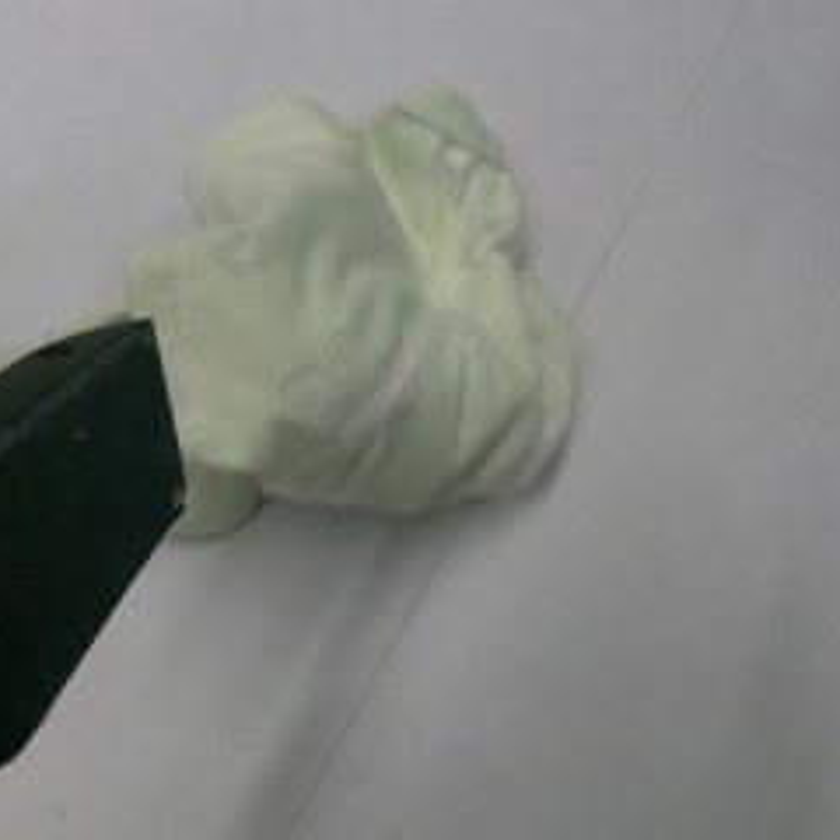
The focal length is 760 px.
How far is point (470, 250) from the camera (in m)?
0.19
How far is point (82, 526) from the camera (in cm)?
7.1
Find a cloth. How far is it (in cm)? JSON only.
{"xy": [362, 330], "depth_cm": 13.7}
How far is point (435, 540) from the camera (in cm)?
18.3
